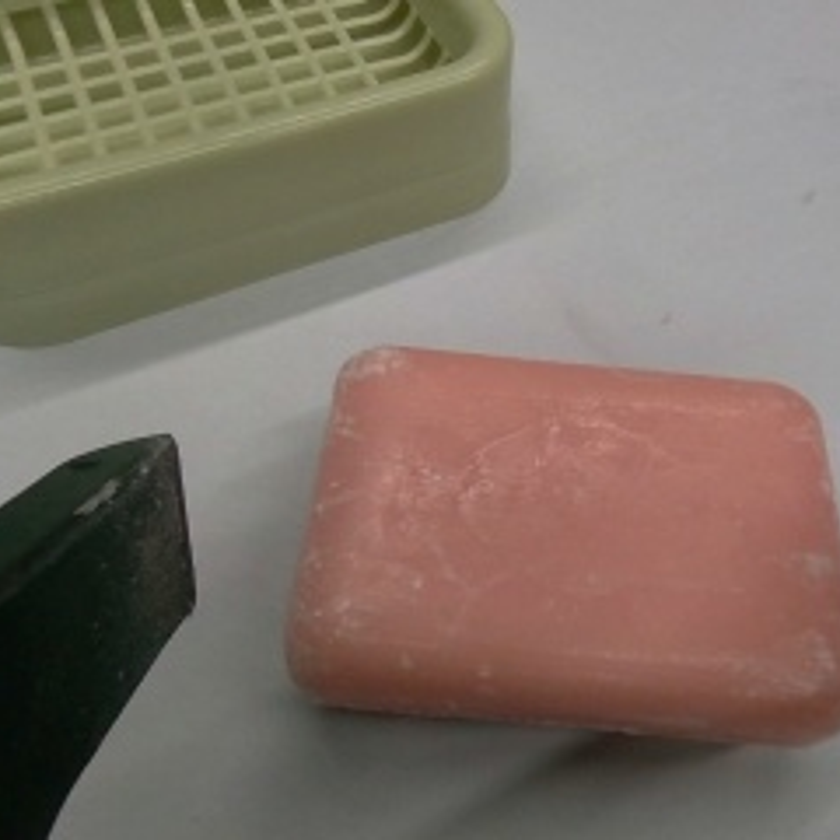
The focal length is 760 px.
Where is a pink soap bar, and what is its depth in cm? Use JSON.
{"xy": [575, 558], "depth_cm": 10.1}
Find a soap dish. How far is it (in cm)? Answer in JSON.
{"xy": [176, 110], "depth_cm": 16.4}
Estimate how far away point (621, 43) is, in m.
0.208
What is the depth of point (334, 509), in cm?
10.3
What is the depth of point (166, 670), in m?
0.119
